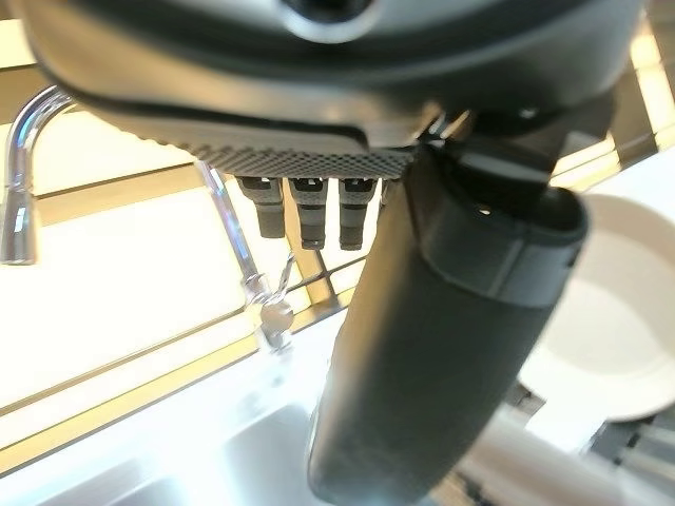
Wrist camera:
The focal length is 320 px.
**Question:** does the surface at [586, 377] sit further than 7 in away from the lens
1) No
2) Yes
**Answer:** 2)

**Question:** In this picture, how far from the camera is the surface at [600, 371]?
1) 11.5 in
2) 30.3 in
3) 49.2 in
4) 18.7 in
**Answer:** 1)

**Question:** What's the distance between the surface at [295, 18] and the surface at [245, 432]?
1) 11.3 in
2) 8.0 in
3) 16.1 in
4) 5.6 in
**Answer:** 3)

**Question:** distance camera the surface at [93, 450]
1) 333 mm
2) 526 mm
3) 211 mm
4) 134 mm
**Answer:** 1)

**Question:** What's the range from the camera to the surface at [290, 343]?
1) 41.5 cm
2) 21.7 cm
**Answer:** 1)

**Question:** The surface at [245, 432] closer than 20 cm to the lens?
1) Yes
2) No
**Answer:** 2)

